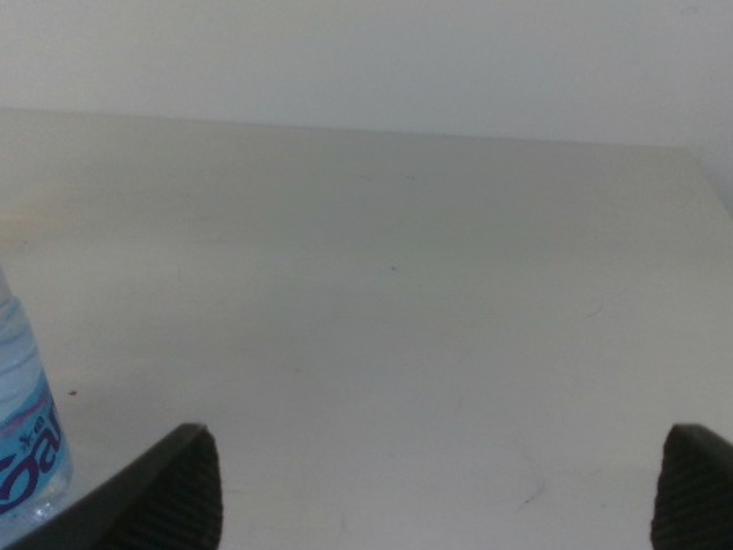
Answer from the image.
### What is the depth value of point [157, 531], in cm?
9.4 cm

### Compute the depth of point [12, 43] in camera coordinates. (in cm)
63.0 cm

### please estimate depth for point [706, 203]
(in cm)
52.5 cm

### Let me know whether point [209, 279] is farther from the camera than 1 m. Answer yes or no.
no

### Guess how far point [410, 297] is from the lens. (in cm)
41.1 cm

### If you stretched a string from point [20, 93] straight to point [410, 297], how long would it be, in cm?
43.6 cm

